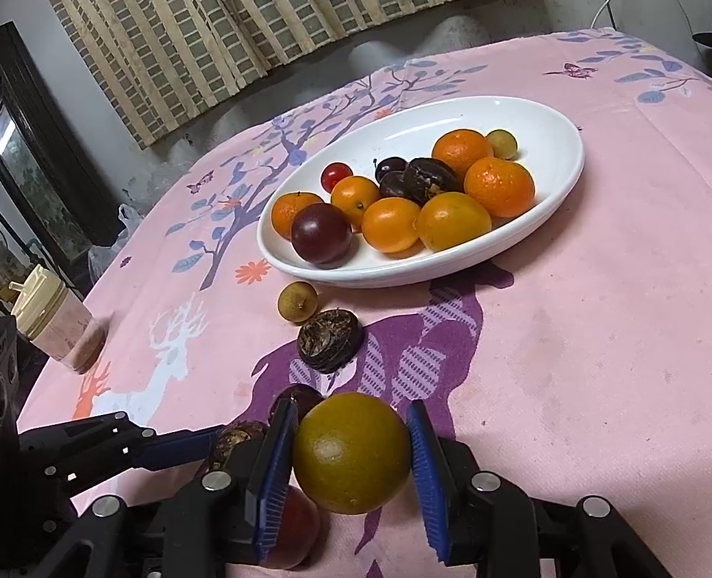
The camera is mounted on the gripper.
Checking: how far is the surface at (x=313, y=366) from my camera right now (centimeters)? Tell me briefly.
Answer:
20.2 cm.
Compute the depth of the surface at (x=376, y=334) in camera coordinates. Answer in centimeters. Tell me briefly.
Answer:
About 20.5 cm.
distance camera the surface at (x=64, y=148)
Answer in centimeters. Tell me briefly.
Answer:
The surface at (x=64, y=148) sits about 117.4 cm away.
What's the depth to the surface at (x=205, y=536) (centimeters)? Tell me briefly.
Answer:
That's 5.7 cm.
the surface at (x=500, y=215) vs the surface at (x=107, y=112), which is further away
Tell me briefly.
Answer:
It would be the surface at (x=107, y=112).
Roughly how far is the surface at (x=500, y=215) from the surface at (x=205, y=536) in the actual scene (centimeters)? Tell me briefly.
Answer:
Best guess: 20.5 cm.
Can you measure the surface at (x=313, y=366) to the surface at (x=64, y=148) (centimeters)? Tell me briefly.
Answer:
That's roughly 169.2 cm.
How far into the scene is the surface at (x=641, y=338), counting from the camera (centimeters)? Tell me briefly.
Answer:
Depth: 13.1 cm.
